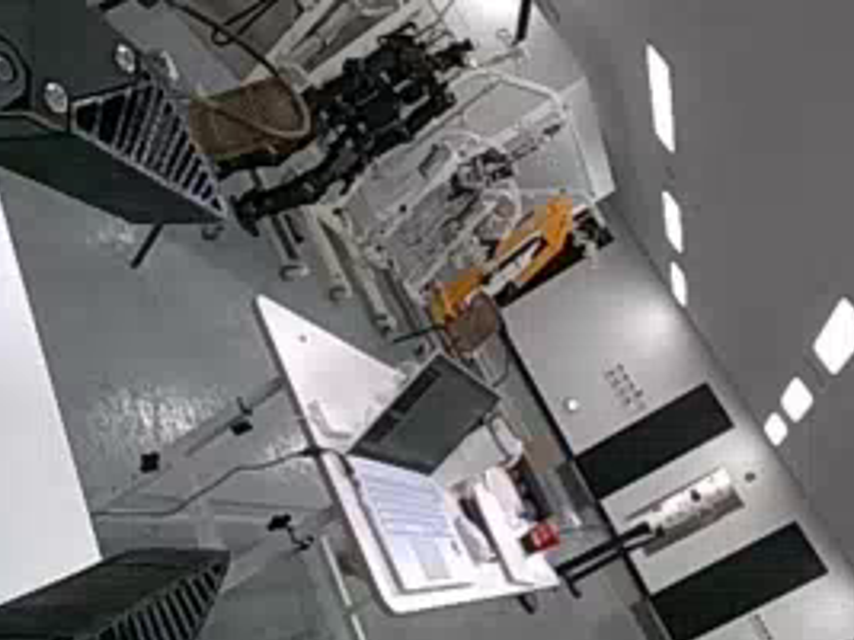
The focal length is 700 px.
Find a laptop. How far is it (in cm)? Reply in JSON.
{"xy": [446, 401], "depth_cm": 128.1}
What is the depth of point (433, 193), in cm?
525.6
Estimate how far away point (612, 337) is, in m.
9.195
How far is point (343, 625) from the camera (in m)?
2.278
